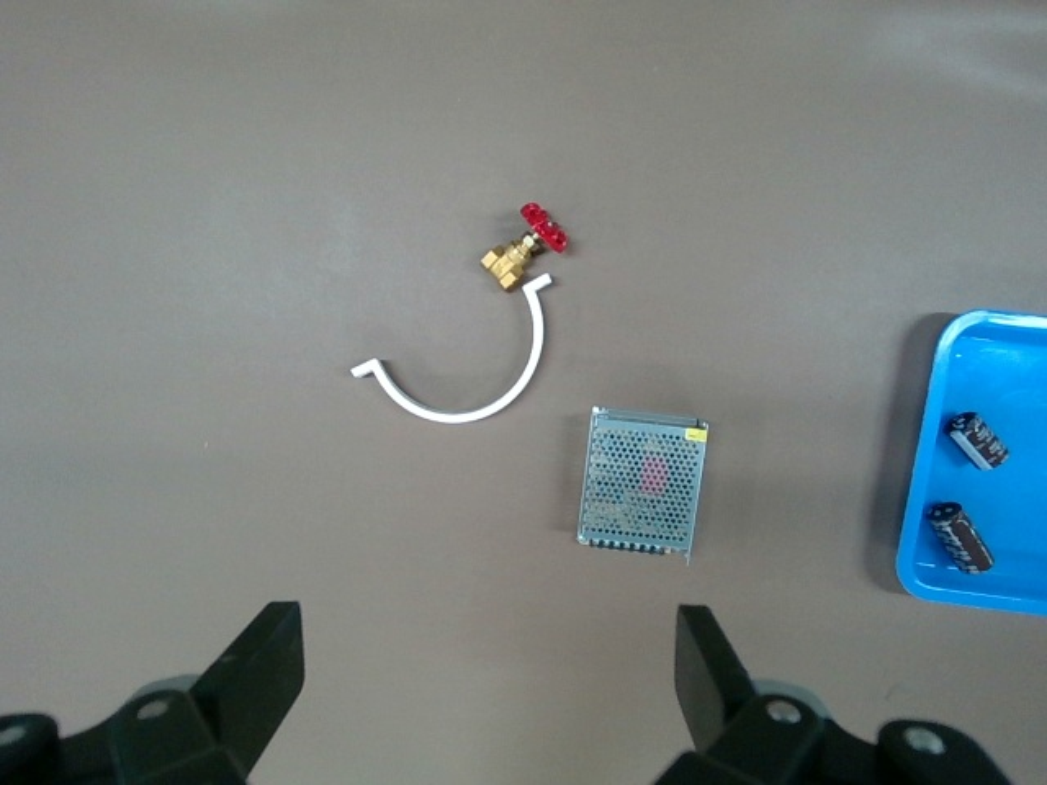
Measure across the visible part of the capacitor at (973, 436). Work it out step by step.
Real size ≈ 5.6 cm
Opposite edges: (955, 416), (999, 465)
Apparent size = √((999 − 955)² + (465 − 416)²) = 66 px
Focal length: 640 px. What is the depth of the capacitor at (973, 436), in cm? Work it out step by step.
Depth = focal length × real size ÷ apparent size = 640 × 5.6 ÷ 66 = 54.3 cm
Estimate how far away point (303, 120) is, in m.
0.573
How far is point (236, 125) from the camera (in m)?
0.575
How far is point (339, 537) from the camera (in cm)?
61.4
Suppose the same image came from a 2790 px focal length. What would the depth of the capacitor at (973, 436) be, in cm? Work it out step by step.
Depth = focal length × real size ÷ apparent size = 2790 × 5.6 ÷ 66 = 236.7 cm
